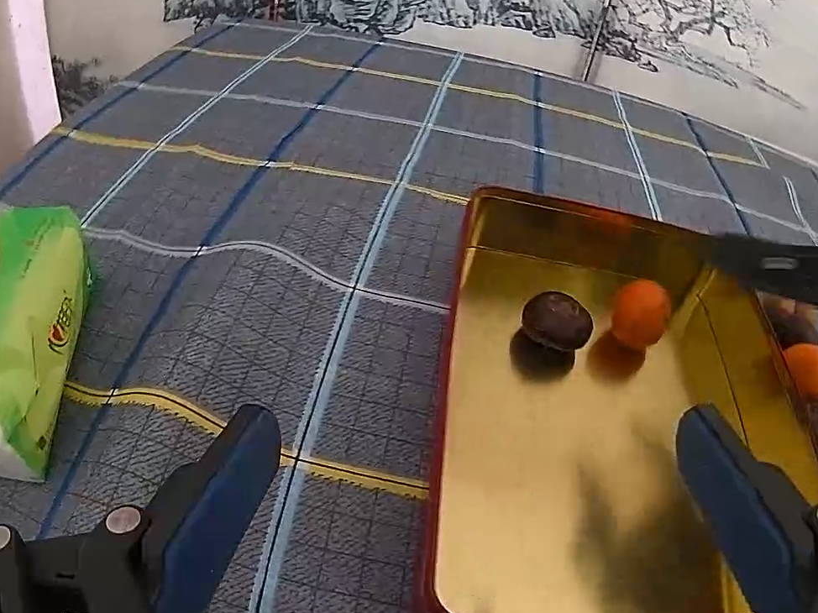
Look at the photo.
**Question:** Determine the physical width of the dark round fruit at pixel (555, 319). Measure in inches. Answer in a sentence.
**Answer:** That'd be about 1.5 in.

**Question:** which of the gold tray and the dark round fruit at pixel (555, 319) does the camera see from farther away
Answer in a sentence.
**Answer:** The farther one is the dark round fruit.

